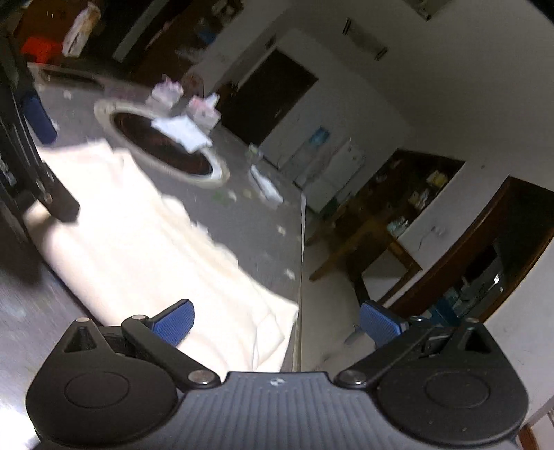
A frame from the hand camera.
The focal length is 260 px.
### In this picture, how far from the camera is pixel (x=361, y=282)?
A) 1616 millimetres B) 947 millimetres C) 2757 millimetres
C

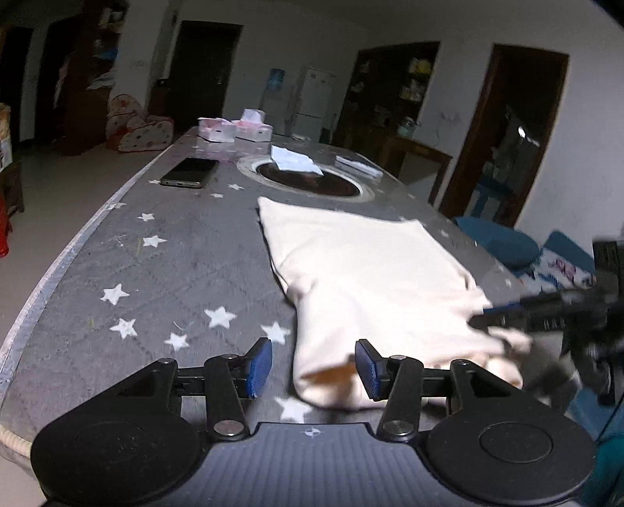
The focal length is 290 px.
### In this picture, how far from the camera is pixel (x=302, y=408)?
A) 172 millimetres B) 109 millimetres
A

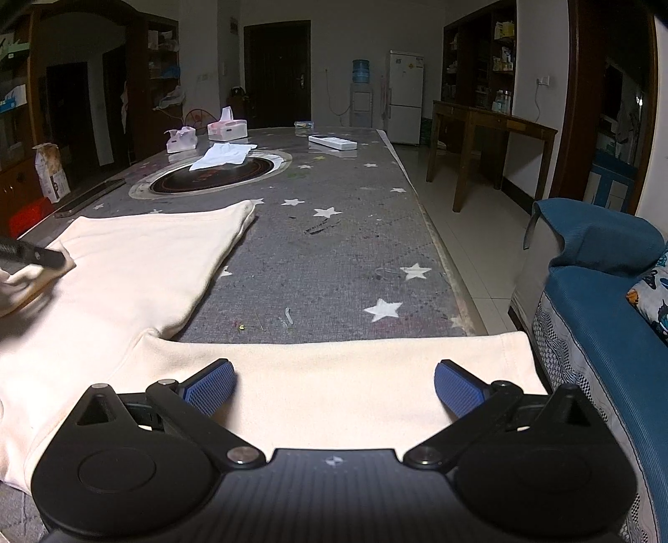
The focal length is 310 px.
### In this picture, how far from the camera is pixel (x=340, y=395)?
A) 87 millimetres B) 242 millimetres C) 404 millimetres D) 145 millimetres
D

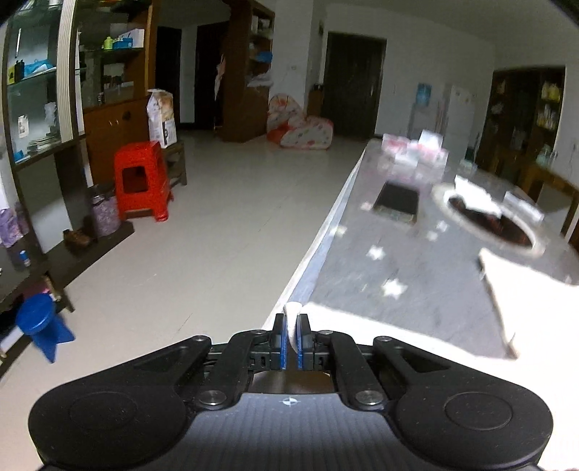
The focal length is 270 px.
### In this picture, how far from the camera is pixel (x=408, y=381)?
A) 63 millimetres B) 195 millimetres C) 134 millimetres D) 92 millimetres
A

